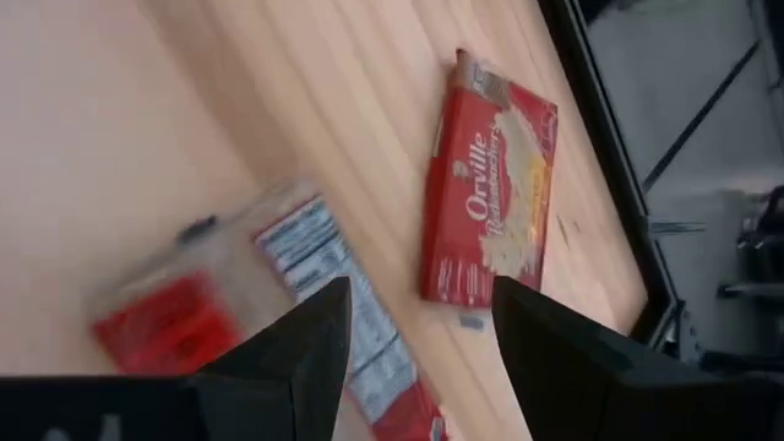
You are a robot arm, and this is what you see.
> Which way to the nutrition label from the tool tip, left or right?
left
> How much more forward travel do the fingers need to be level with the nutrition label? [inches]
2.8
